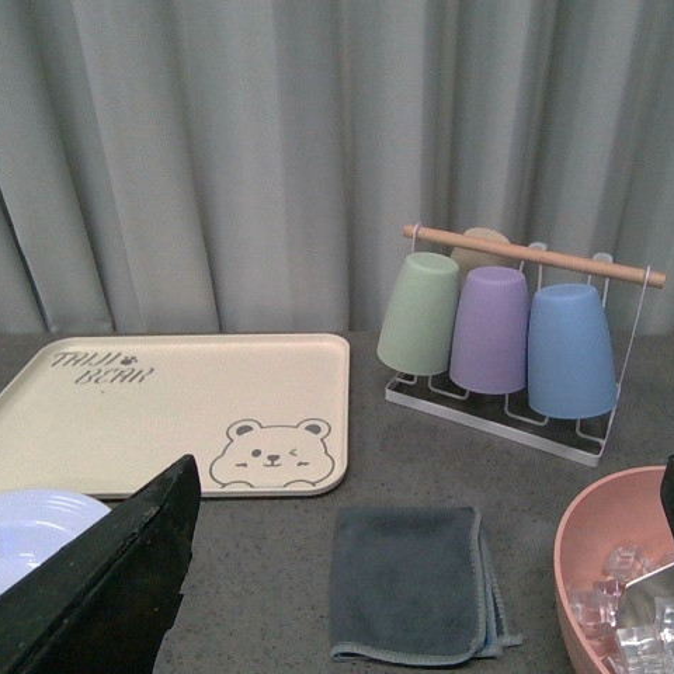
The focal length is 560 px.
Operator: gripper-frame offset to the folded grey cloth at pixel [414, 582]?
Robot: right 0.9 in, then down 11.5 in, then forward 7.7 in
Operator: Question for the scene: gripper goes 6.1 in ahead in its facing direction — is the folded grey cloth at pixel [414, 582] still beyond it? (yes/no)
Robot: yes
